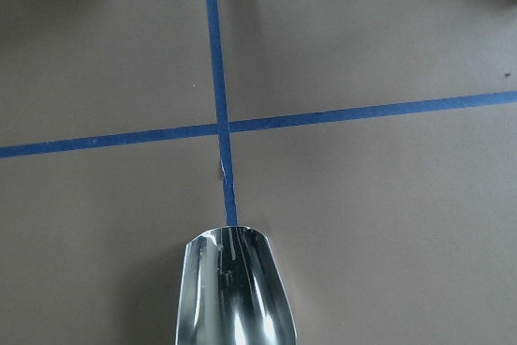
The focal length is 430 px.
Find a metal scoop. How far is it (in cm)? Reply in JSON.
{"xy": [235, 331], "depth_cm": 35.7}
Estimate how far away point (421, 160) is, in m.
0.386
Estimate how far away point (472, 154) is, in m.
0.385
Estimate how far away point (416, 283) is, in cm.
38.3
